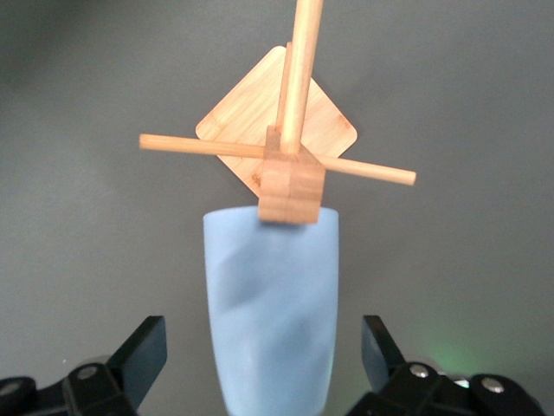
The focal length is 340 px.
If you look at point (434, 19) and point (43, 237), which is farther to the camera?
point (43, 237)

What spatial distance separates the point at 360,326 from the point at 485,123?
356 millimetres

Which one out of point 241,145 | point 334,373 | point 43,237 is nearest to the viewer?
point 241,145

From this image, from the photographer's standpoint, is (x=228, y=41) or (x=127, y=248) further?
(x=127, y=248)

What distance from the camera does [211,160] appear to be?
1.531 ft

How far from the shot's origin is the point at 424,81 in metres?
0.447

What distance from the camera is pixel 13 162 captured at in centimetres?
45.9

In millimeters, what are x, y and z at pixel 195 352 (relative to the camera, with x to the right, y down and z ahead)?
(-139, 235, 548)

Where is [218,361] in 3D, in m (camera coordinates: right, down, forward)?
(-0.033, 0.082, 0.179)

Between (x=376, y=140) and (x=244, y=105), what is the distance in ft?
0.613

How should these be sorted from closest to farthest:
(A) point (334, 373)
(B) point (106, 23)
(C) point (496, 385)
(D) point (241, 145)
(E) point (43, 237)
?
1. (C) point (496, 385)
2. (D) point (241, 145)
3. (B) point (106, 23)
4. (E) point (43, 237)
5. (A) point (334, 373)

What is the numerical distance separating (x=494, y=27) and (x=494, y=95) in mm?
86

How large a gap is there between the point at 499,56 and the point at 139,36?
47.0 cm

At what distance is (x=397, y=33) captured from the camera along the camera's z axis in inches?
16.94

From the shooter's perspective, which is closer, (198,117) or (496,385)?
(496,385)

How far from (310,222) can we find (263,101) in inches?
13.29

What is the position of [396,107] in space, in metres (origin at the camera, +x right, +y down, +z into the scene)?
(0.160, -0.138, 0.455)

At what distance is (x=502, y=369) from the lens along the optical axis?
1.884 feet

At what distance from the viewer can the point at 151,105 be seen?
1.460ft

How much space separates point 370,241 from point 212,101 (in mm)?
303

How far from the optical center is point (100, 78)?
434 millimetres

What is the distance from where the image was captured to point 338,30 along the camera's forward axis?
16.83 inches

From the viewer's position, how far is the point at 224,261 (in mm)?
167
